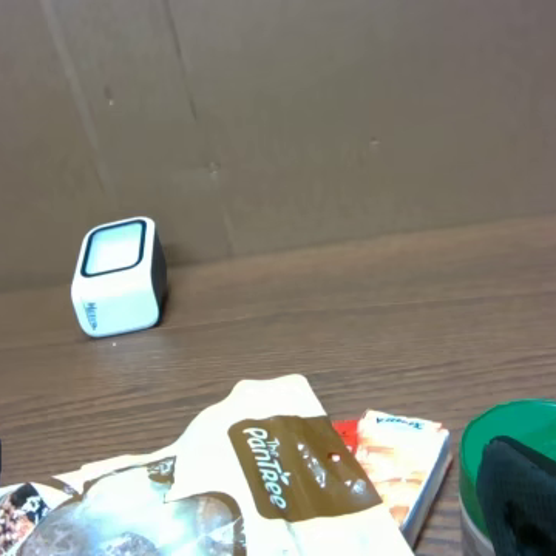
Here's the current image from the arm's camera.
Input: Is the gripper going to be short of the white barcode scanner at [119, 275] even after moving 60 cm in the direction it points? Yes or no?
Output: No
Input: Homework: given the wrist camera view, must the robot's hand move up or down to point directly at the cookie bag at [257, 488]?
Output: Down
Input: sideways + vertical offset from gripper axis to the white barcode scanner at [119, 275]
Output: Left: 12.7 cm / down: 14.2 cm
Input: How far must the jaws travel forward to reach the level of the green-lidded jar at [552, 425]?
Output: About 8.7 cm
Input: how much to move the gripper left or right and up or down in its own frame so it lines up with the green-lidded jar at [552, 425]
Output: Right: 12.5 cm / down: 6.7 cm
